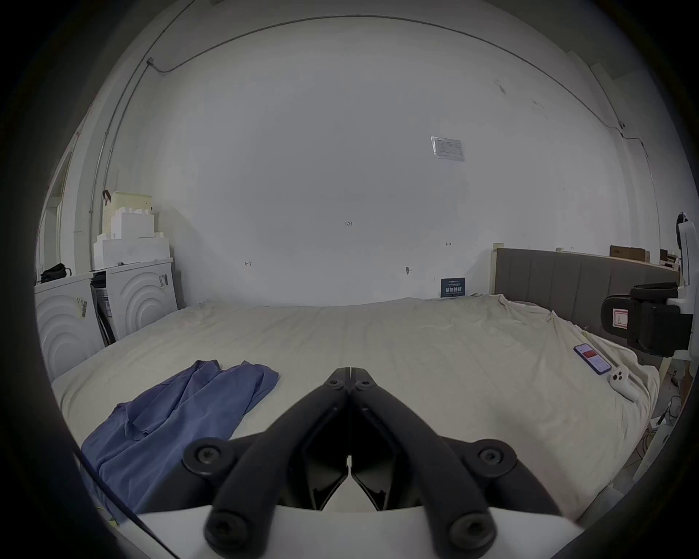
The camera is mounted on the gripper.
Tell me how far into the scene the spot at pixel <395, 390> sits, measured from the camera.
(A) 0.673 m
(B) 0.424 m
B
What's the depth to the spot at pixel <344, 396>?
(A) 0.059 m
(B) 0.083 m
B
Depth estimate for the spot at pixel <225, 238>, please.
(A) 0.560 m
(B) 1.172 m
B
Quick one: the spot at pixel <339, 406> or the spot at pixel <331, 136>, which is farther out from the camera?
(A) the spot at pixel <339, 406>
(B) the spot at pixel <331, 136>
B
